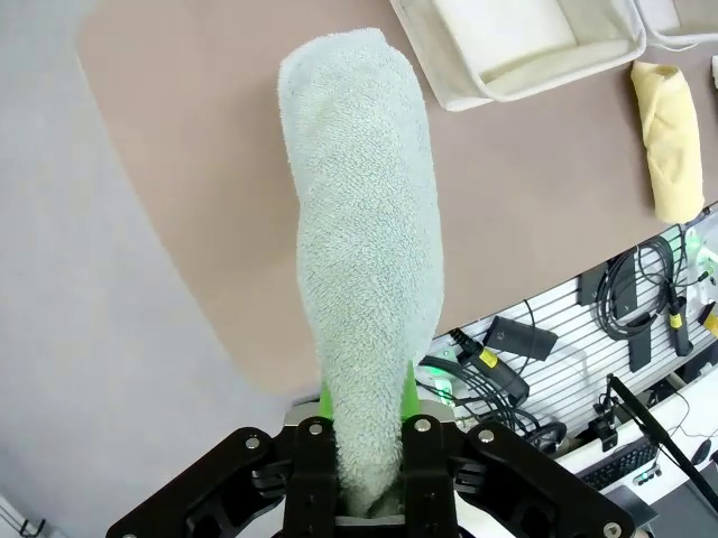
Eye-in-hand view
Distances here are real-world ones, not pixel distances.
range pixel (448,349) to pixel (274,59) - 55 cm
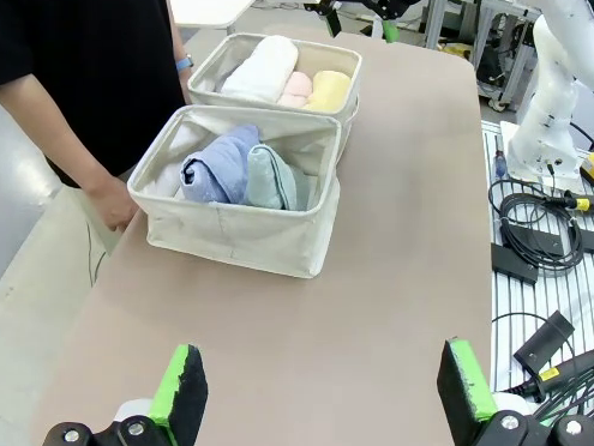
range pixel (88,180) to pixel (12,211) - 156 cm
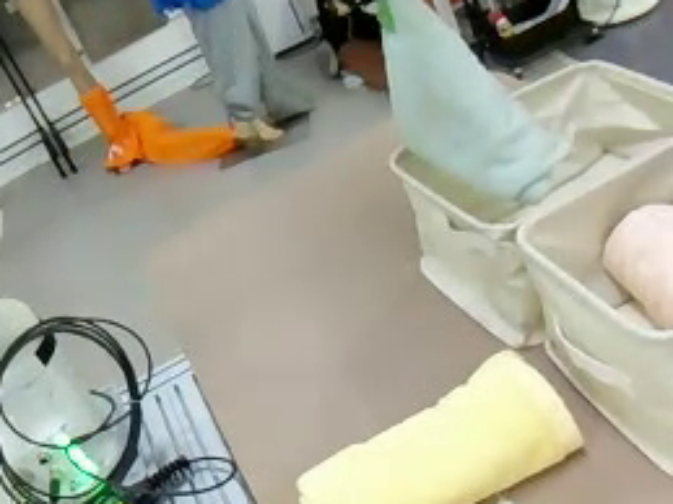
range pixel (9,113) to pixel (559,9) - 250 cm
